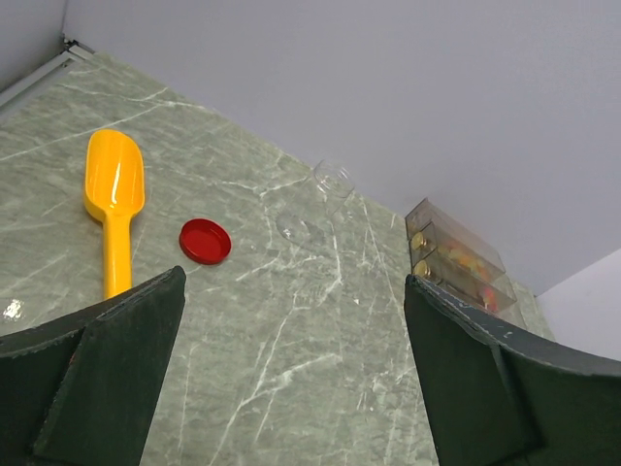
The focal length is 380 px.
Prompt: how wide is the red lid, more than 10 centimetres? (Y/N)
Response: N.

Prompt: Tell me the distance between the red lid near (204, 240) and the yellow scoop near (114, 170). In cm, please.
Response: Somewhere around 13.2 centimetres.

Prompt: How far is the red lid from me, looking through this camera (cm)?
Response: I'd say 48.3 centimetres.

